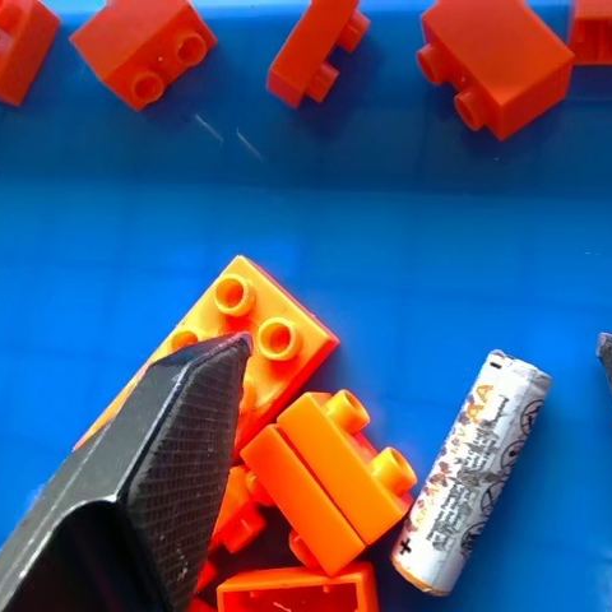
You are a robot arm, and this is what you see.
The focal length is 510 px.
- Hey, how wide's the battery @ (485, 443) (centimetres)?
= 1.4
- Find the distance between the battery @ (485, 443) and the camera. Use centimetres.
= 9.7
